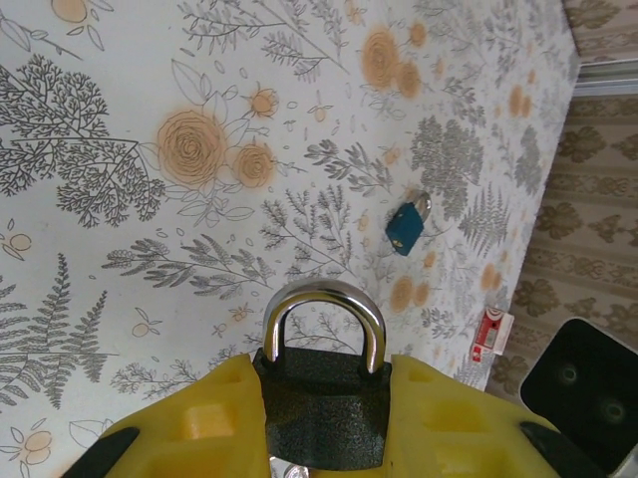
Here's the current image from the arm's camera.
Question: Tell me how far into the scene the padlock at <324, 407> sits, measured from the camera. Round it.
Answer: Close to 8 cm.

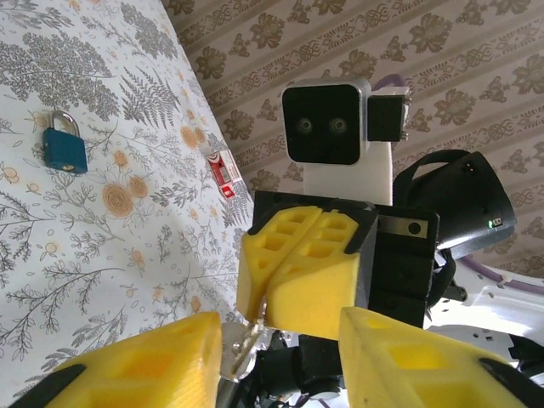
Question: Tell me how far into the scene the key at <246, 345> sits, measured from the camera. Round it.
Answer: Close to 11 cm.

